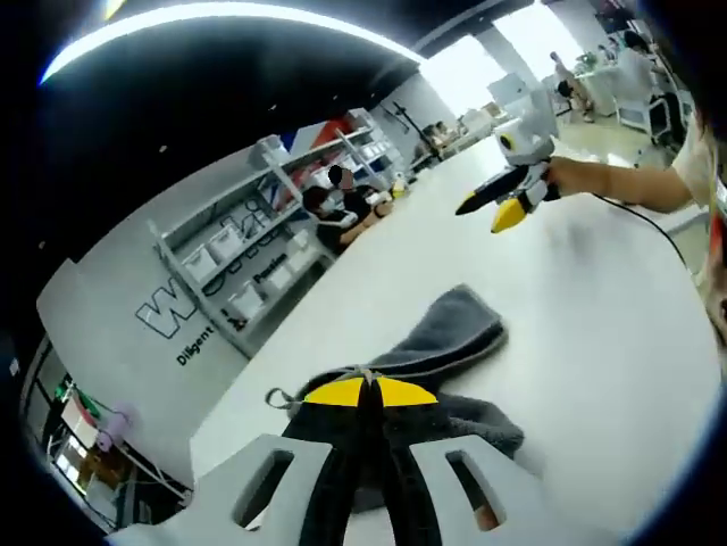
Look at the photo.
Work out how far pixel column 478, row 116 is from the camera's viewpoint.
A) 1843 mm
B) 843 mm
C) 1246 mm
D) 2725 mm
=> D) 2725 mm
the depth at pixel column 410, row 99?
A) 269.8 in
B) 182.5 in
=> B) 182.5 in
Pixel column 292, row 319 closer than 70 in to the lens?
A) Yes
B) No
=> A) Yes
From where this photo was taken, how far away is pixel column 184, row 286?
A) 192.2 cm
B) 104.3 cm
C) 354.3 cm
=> A) 192.2 cm
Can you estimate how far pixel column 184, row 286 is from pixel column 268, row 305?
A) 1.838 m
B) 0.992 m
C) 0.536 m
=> B) 0.992 m
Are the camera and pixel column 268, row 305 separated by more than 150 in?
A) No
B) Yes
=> A) No
